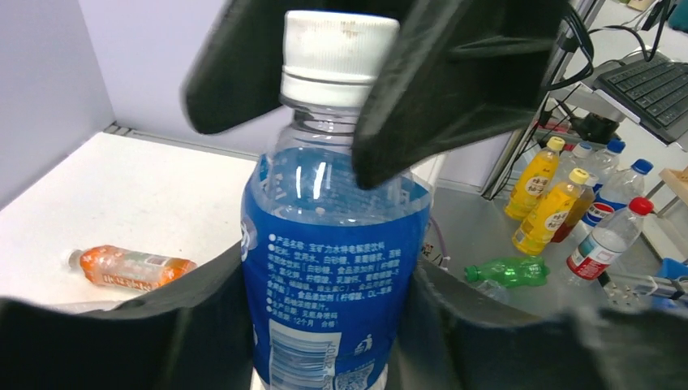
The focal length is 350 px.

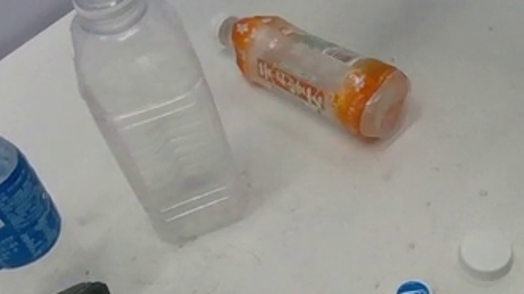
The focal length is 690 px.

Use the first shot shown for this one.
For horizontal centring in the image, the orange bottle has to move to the right.
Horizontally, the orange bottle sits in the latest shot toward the right.
